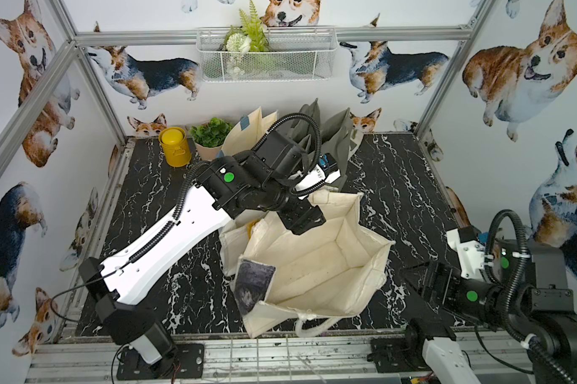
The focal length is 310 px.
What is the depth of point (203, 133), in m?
1.045
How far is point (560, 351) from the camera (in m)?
0.343
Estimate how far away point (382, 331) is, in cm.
81.0
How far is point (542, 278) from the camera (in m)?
0.395
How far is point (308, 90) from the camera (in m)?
1.124
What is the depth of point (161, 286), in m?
0.874
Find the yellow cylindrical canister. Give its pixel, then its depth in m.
(176, 150), 1.081 m
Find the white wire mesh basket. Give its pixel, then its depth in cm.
(261, 57), 86.8 cm
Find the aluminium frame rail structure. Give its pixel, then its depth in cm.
(225, 364), 75.8 cm
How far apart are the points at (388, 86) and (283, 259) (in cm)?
72.2
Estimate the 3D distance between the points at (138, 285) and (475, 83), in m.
1.077
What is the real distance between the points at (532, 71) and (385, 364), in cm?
80.1
